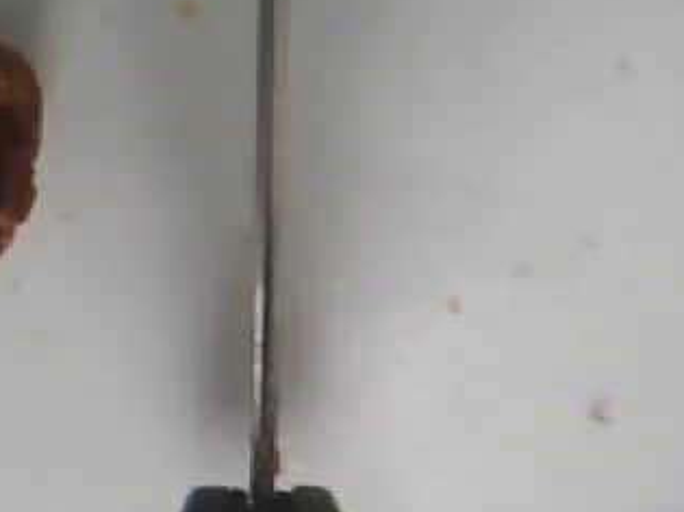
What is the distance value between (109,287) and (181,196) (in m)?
0.013

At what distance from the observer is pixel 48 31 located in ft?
0.349

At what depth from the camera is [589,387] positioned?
131mm

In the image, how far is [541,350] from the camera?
12.8cm

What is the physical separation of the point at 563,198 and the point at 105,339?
5.4 cm

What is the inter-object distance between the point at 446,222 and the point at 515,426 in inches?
1.12

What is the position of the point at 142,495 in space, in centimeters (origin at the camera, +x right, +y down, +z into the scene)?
(-2.4, 2.9, 12.8)

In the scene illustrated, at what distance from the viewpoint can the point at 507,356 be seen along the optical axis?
12.8 centimetres

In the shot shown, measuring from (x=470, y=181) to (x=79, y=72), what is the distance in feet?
0.143

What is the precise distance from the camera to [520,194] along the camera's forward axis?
0.395 feet

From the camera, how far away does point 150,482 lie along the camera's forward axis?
0.128 meters

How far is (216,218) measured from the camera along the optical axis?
0.382 feet

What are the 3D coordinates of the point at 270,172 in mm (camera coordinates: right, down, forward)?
(-8, -9, 115)

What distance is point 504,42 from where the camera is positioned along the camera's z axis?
11.4 cm

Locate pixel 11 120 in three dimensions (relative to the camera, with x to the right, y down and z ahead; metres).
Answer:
(-0.031, -0.013, 0.099)

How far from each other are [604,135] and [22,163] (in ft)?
0.203

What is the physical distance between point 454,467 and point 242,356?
1.21 inches

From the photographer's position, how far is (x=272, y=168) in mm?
115

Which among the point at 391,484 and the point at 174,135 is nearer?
the point at 174,135
